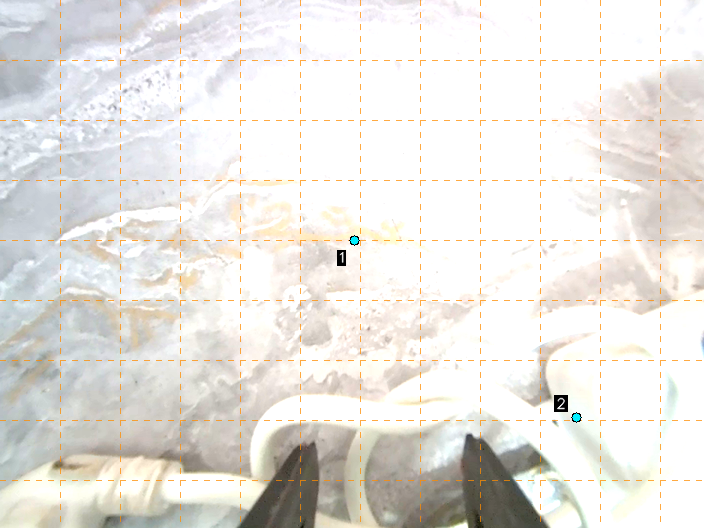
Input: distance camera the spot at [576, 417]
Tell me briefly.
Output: Around 9.7 centimetres.
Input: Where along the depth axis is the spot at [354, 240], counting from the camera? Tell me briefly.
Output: Estimated at 11.4 centimetres.
